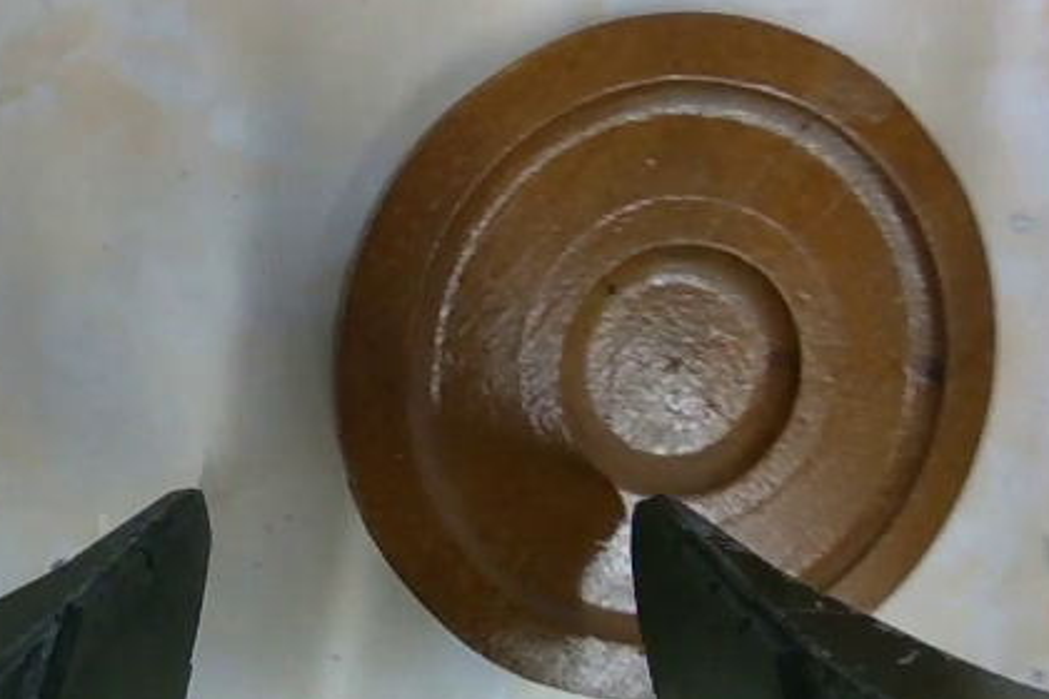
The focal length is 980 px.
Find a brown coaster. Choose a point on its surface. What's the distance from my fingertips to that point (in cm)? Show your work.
Where the fingertips would meet: at (421, 521), depth ≈ 14.9 cm
Brown coaster: at (678, 263), depth ≈ 15.4 cm
Forward = object depth - fingertip depth = 15.4 - 14.9 = 0.5 cm
Right of the fingertips ≈ 4.1 cm
Down from the fingertips ≈ -4.0 cm
Distance = √(forward² + right² + down²) = √(0.5² + 4.1² + (-4.0)²) = 5.7 cm
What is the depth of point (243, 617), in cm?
15.9
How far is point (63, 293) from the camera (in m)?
0.148
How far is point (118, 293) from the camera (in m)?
0.149
